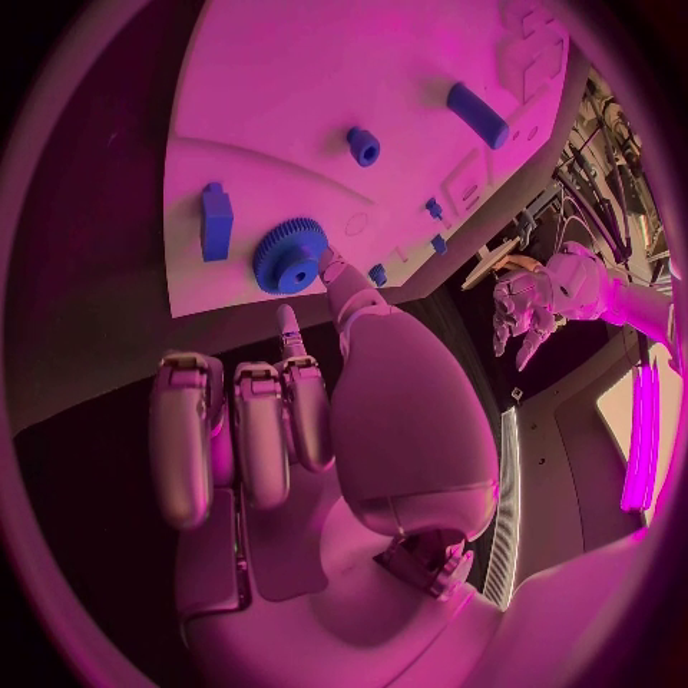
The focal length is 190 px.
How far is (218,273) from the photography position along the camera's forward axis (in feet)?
0.386

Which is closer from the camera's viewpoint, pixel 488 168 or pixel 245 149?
pixel 245 149

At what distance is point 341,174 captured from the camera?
0.101m

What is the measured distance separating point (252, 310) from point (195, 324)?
57 mm

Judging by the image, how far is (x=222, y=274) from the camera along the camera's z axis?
121 millimetres

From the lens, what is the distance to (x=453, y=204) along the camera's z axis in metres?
0.193

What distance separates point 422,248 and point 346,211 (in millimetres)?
197

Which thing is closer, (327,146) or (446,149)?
(327,146)

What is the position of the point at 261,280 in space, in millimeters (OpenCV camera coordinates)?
(-56, -37, 131)

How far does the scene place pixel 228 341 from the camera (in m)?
0.202

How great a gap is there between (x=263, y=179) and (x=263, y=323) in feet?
0.488

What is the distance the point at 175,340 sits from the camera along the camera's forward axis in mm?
142

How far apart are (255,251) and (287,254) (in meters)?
0.023

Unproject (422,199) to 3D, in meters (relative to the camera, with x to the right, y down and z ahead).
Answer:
(0.087, -0.121, 0.170)

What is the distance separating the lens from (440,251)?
0.267 m

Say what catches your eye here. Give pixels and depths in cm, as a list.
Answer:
- blue block (218, 221): 6.5 cm
- gear (291, 258): 12.5 cm

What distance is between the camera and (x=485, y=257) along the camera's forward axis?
1.196 m
